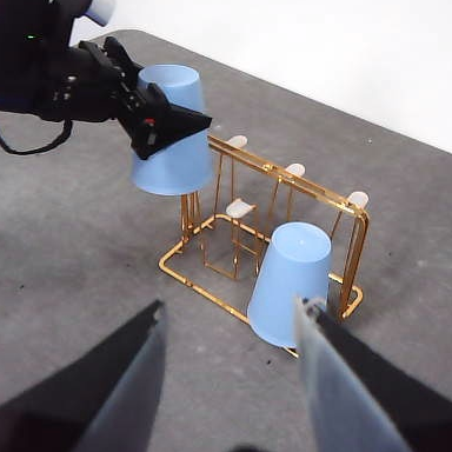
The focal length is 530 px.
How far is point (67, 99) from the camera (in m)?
0.423
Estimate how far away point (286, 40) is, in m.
0.964
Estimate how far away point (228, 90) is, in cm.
99.1
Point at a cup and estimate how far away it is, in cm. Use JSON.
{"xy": [294, 270], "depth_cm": 47.7}
